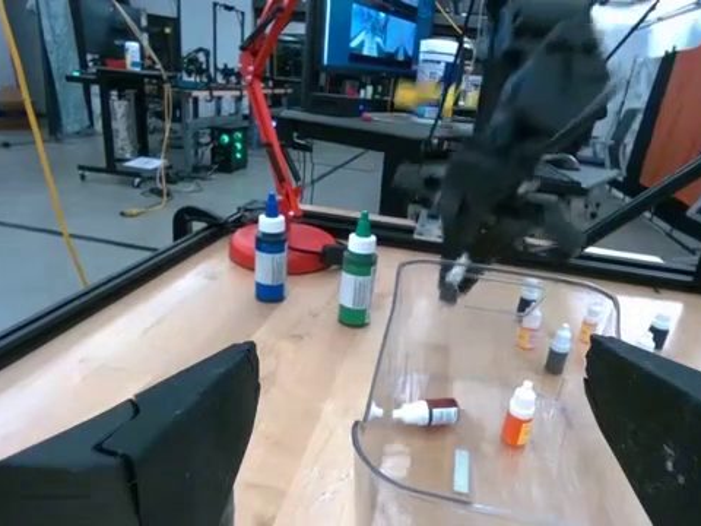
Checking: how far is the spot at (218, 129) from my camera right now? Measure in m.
That's 3.86 m.
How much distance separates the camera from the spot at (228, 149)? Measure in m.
Depth: 3.94 m.
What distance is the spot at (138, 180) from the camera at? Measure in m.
Roughly 3.58 m.
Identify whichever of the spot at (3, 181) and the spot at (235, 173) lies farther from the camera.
I think the spot at (235, 173).
